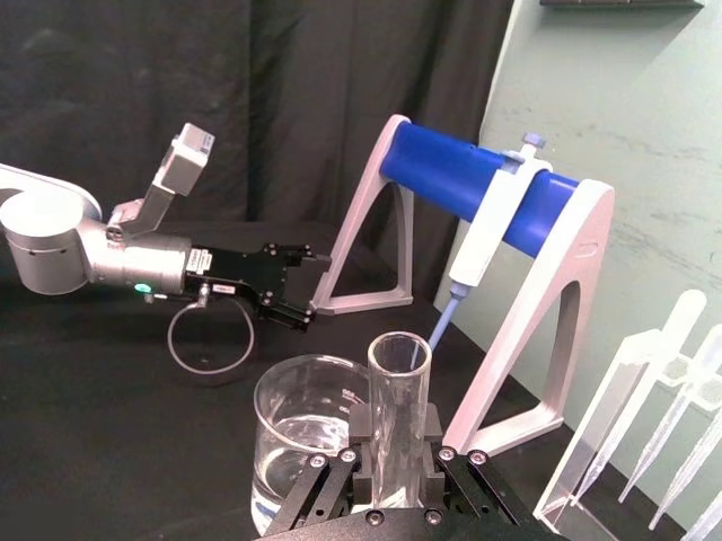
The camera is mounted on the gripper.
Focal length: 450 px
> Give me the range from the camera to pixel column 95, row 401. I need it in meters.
Roughly 0.416 m.
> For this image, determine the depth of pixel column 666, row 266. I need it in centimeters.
Roughly 66.5 cm.
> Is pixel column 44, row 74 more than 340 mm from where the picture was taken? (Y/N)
Y.
